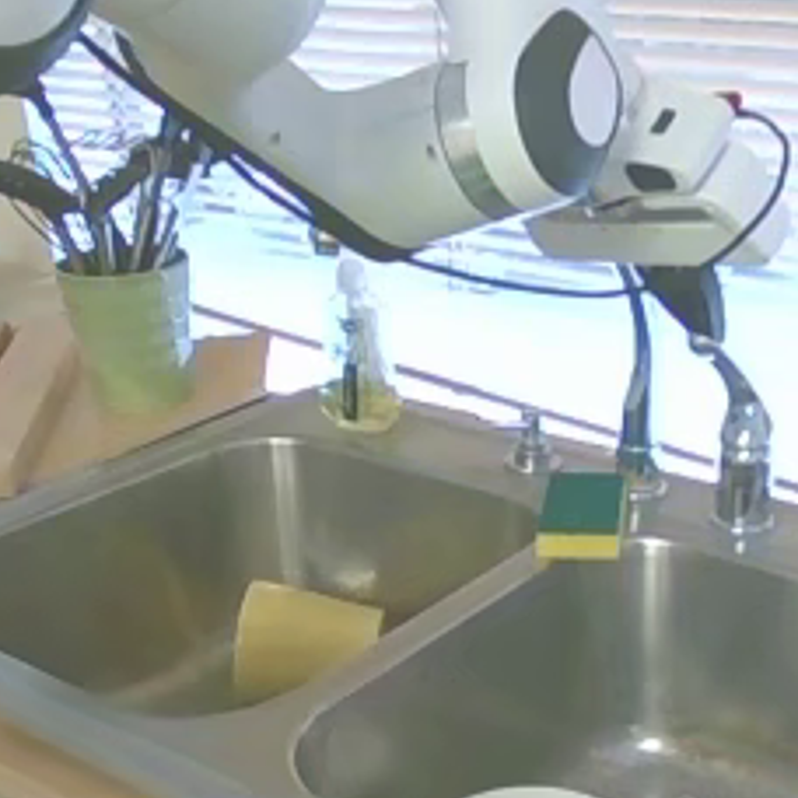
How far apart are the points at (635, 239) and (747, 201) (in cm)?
10.2
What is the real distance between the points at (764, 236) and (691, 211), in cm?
4.9
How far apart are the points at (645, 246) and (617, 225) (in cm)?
2.3
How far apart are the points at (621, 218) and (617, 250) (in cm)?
3.2
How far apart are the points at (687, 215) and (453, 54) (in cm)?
19.2
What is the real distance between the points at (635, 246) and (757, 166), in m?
0.112
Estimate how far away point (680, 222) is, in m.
0.867
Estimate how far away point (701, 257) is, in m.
0.884
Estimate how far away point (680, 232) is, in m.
0.874
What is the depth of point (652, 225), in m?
0.884
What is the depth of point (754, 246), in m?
0.843
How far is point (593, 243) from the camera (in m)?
0.937
